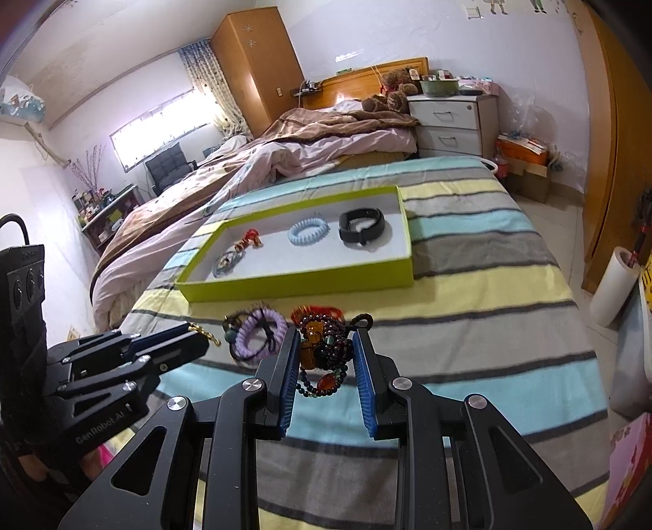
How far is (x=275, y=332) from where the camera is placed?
0.698ft

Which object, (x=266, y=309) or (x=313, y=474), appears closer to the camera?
(x=313, y=474)

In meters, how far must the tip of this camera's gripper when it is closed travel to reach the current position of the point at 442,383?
0.086

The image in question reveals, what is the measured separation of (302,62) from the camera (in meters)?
1.910

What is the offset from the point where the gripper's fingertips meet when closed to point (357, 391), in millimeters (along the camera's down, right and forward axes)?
(43, 21, 27)

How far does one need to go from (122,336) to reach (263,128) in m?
2.682

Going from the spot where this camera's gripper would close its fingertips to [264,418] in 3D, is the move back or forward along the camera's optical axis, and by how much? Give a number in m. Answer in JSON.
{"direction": "back", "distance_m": 0.063}

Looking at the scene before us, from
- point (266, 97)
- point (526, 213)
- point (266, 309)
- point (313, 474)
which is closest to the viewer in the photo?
point (313, 474)

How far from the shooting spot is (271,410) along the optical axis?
0.227 feet

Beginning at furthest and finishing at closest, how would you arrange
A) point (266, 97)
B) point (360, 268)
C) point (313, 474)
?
1. point (266, 97)
2. point (360, 268)
3. point (313, 474)

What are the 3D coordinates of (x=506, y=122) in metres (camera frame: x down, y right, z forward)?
(-0.863, 1.042, 0.949)

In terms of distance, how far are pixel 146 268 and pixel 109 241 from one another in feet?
6.590

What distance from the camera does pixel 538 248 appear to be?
186 mm

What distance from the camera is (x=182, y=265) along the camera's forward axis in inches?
14.99

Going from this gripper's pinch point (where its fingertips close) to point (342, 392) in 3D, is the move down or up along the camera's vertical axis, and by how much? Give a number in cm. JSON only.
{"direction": "down", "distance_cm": 4.5}

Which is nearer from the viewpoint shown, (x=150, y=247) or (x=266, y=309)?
(x=266, y=309)

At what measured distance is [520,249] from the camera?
0.194 meters

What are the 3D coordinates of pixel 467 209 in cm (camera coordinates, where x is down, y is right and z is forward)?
(-8.0, 17.9, 27.0)

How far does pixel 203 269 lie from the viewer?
33.0 cm

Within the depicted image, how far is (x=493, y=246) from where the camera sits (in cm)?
20.9

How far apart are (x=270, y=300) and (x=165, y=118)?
3103 mm

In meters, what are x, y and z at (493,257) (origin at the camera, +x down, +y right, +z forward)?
(-0.016, 0.163, 0.201)

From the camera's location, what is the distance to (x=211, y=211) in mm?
748

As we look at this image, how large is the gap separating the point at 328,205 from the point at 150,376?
11.54 inches

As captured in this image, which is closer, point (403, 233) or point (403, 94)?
point (403, 233)

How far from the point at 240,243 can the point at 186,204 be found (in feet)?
2.313

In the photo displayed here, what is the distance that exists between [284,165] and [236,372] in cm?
88.3
